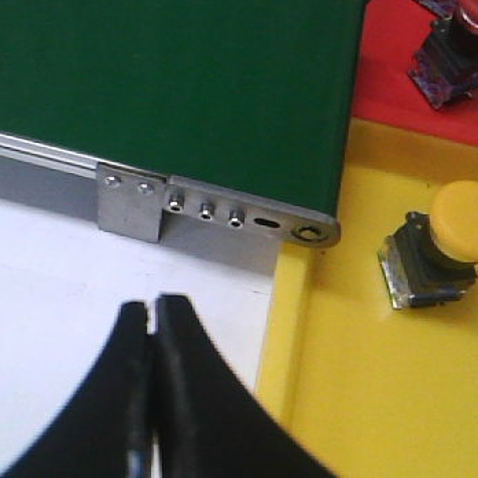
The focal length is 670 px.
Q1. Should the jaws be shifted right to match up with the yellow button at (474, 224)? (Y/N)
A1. Y.

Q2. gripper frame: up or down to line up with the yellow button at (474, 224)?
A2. Down.

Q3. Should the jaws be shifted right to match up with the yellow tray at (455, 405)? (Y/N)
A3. Y.

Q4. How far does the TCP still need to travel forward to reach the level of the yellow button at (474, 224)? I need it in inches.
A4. 6.4 in.

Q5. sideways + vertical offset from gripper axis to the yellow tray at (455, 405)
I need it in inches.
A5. Right: 5.5 in / down: 5.8 in.

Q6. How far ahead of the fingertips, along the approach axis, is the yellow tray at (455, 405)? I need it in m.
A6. 0.165 m.

